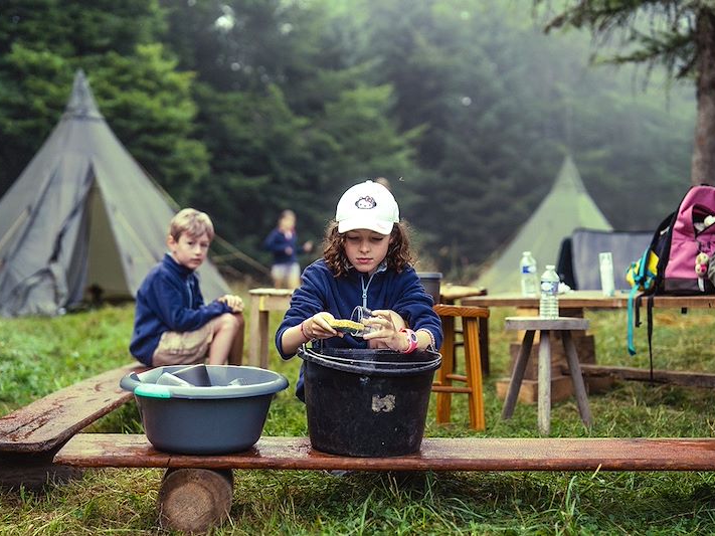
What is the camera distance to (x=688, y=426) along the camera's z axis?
3.75 metres

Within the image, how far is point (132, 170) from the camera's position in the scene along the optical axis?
10.1 meters

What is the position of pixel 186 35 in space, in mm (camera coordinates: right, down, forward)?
(-4433, -6024, 21304)

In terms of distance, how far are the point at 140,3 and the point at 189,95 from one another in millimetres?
2208

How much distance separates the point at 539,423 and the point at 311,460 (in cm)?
171

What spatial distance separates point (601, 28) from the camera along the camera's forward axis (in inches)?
287

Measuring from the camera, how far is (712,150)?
736 centimetres

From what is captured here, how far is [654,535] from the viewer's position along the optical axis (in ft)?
7.60

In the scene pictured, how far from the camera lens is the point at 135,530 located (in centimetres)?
241

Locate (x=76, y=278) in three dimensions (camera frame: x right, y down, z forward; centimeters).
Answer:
(-343, 12, 1004)

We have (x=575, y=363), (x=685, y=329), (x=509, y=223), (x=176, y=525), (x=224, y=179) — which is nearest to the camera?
(x=176, y=525)

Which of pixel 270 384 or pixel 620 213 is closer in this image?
pixel 270 384

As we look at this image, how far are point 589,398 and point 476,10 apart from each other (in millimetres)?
28341

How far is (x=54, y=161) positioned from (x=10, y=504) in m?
7.70

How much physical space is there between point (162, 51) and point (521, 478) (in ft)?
59.9

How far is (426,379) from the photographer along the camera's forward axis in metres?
2.40

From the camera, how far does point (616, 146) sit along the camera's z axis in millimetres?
29595

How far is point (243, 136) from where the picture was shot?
19698 mm

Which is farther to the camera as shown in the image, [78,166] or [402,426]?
[78,166]

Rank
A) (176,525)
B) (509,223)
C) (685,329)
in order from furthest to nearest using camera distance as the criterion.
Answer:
(509,223) → (685,329) → (176,525)

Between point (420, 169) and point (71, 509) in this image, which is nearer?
point (71, 509)

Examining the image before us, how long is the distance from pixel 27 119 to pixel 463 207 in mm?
12993

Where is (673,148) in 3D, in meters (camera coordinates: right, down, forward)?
(10.83, -4.10, 28.21)
